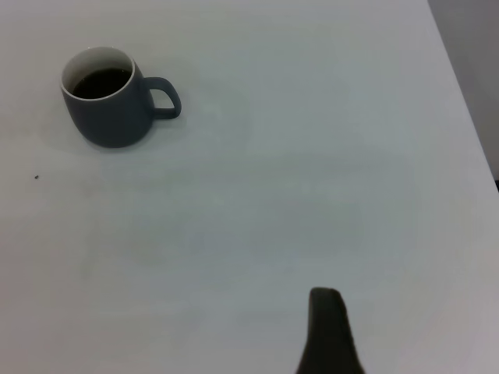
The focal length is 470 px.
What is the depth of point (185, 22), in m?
0.674
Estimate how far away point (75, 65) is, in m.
0.555
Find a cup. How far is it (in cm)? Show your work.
Position in the image: (105, 102)
Opposite edges: (88, 49), (143, 136)
Apparent span = √((143 - 88)² + (136 - 49)²) = 103 px
Real span ≈ 11.9 cm
Distance from the camera = focal length × real span / apparent span = 470 × 11.9 / 103 = 54.3 cm
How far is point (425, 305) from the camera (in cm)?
48.1
